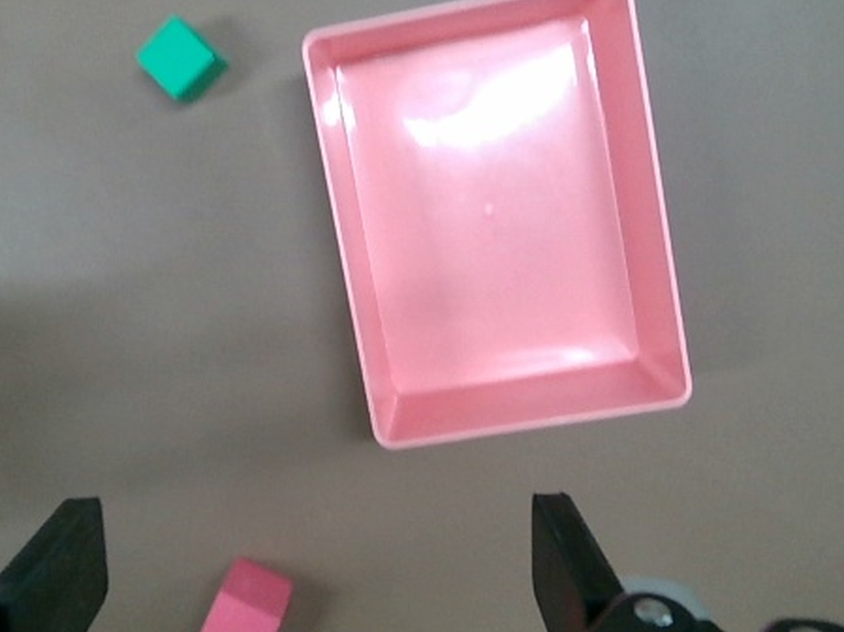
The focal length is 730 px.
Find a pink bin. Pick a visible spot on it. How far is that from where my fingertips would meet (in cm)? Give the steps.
Where the fingertips would meet: pixel (319, 506), depth: about 16.4 cm
Pink bin: pixel (493, 202), depth: about 63.0 cm
Forward = object depth - fingertip depth = 63.0 - 16.4 = 46.6 cm
Right of the fingertips: about 12.0 cm
Down from the fingertips: about -9.4 cm
Distance = sqrt(forward^2 + right^2 + down^2) = sqrt(46.6^2 + 12.0^2 + (-9.4)^2) = 49.0 cm
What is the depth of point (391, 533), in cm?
67.2
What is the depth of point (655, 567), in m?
0.65
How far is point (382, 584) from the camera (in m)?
0.68
